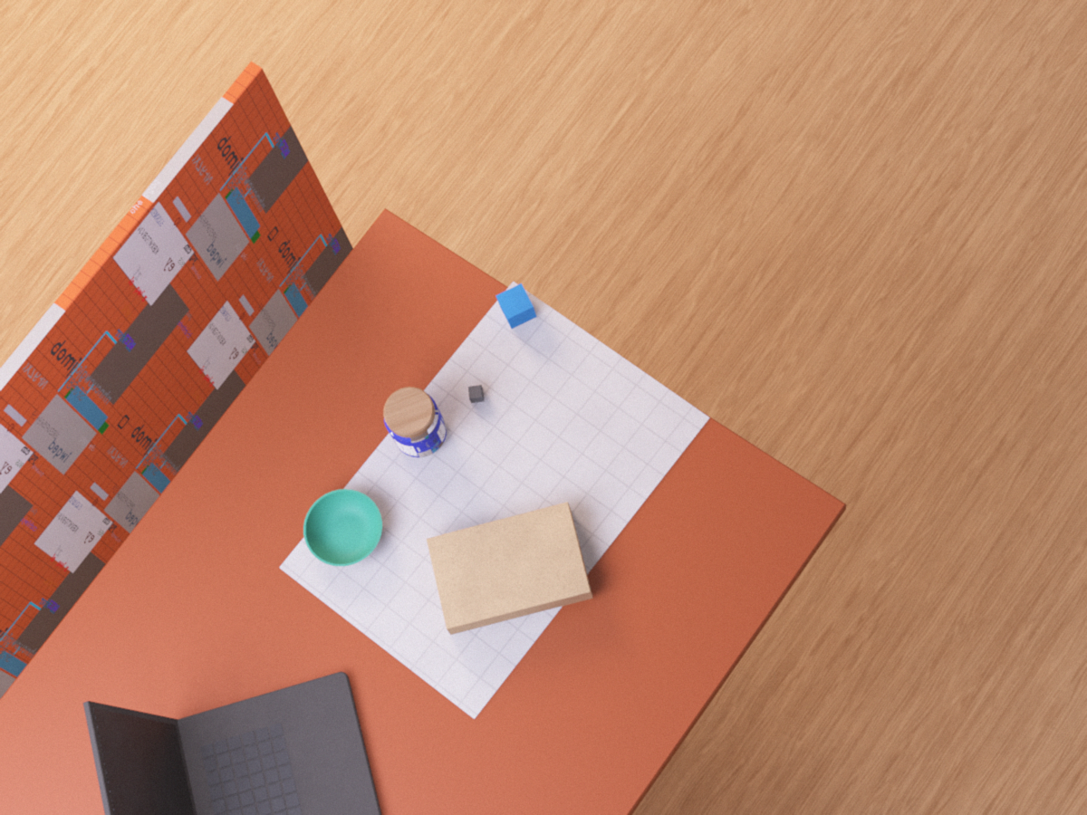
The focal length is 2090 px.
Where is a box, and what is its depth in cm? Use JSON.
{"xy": [508, 568], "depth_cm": 274.6}
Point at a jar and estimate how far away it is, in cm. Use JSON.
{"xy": [414, 422], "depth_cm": 276.1}
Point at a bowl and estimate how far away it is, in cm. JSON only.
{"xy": [342, 527], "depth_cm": 282.5}
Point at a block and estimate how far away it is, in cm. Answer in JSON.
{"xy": [516, 306], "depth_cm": 286.2}
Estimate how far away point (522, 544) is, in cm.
275.4
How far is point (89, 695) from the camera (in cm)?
279.4
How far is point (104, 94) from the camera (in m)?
3.96
